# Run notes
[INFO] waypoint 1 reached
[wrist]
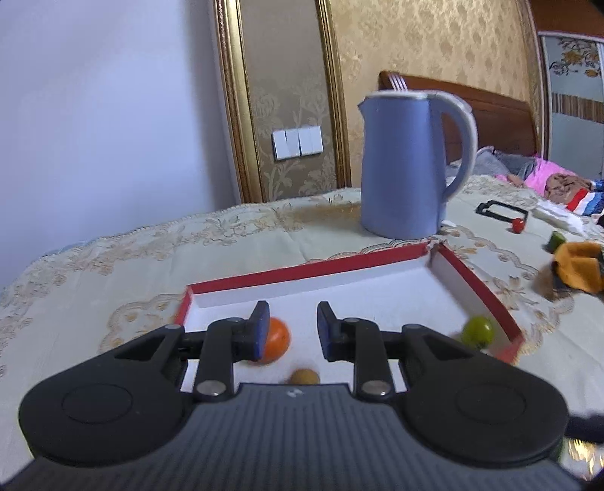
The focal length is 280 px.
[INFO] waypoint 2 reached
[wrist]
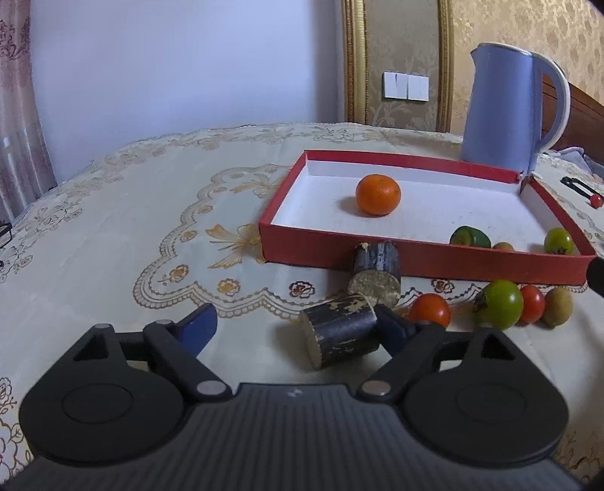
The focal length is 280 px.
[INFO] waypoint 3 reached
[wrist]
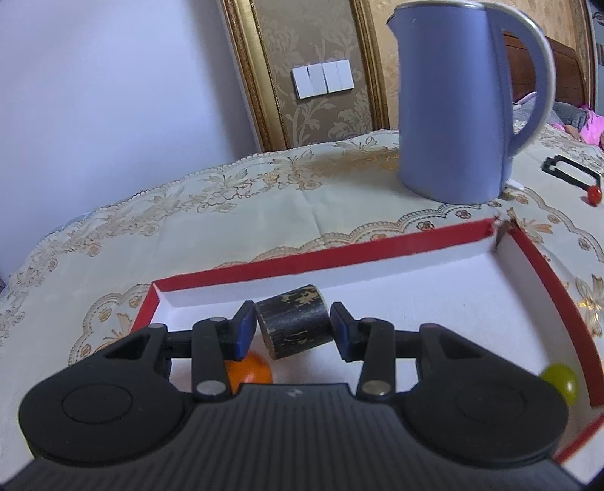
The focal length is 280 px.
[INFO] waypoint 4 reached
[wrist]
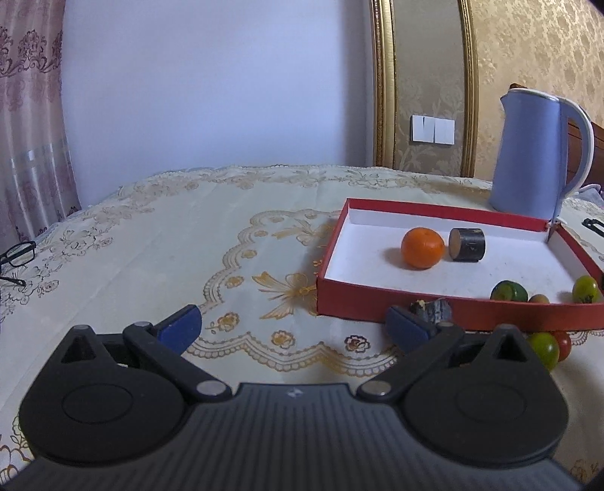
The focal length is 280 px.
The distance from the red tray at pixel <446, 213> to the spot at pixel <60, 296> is forty-seven centimetres.
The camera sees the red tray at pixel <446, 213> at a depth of thirty-three centimetres.
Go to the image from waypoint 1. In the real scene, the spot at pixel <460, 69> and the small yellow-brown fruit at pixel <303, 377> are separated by one hundred sixty-eight centimetres, point to point.
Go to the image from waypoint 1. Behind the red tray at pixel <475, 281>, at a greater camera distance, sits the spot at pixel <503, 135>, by one hundred six centimetres.
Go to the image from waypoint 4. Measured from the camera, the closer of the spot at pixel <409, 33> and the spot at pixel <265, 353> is the spot at pixel <265, 353>.
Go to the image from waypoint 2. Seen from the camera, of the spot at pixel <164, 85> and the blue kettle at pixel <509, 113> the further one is the spot at pixel <164, 85>.
